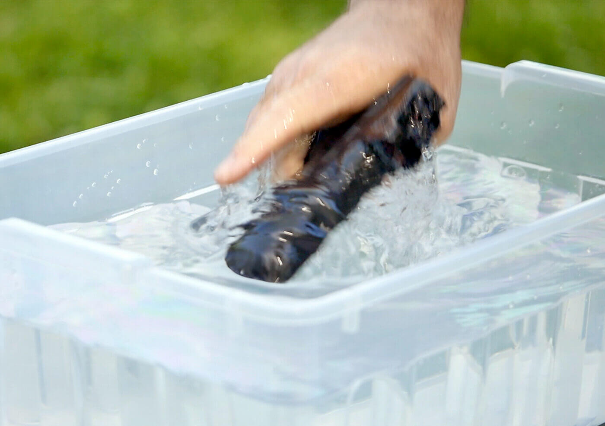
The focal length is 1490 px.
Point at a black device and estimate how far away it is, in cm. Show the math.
Pixel: (335, 180)
Edges: (237, 273), (432, 89)
Apparent size = sqrt((432 - 237)^2 + (273 - 89)^2) = 268 px
True size: about 14.0 cm
Distance from the camera = focal length * true size / apparent size = 1490 * 14.0 / 268 = 77.8 cm
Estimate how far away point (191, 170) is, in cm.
97.7
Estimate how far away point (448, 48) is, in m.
0.906
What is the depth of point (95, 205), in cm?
91.2
